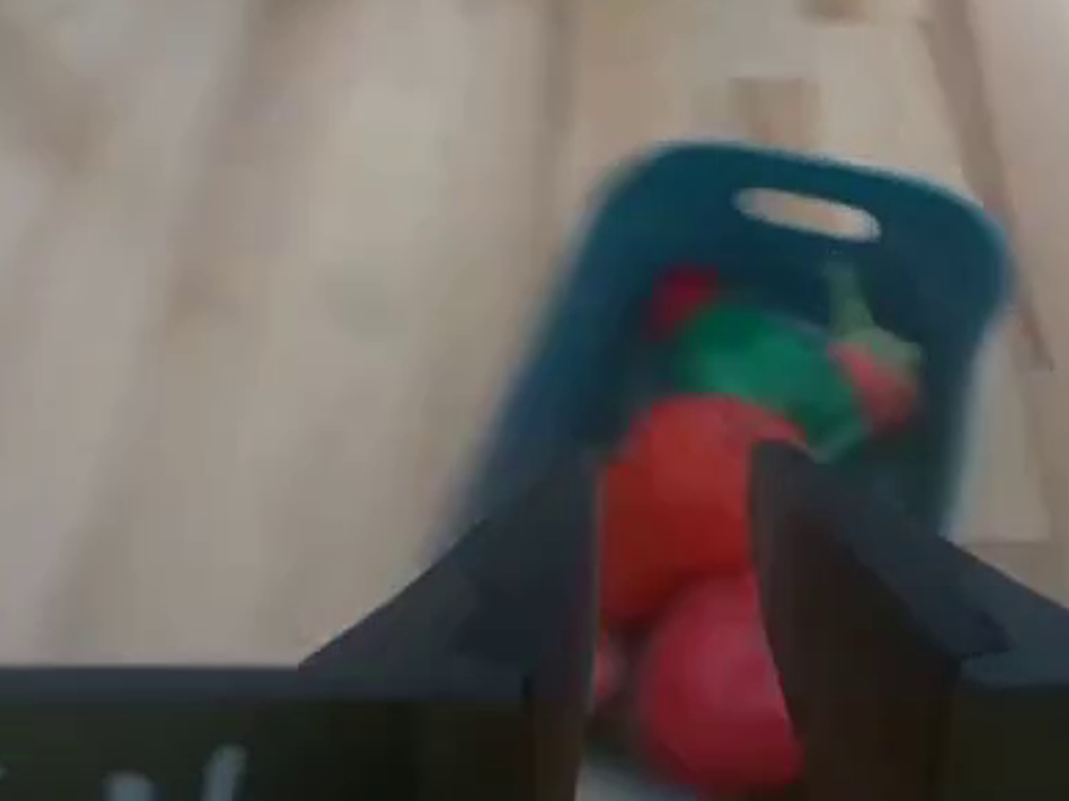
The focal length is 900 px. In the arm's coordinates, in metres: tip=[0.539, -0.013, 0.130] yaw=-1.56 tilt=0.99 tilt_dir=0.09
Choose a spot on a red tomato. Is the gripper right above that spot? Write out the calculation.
Red tomato: at (678, 473)
Where the gripper would land: (706, 663)
Offset right in the picture ≈ -0.003 m
Offset up in the picture ≈ 0.032 m
Picture right, in the arm's axes = (cos(yaw), sin(yaw)) = (cos(-1.56), sin(-1.56)) = (0.011, -1.000)
Picture up, in the arm's axes = (-sin(yaw), cos(yaw)) = (1.000, 0.011)
Move = offset right × picture right + offset up × picture up = -0.003 × (0.011, -1.000) + 0.032 × (1.000, 0.011) = (0.032, 0.003) m
Goal = tip + move = (0.539, -0.013) + (0.032, 0.003) = (0.571, -0.010) m
Distance to move = √(0.032² + 0.003²) = 0.032 m
Lined up (within 0.02 m)? 0.032 ≥ 0.02, so no
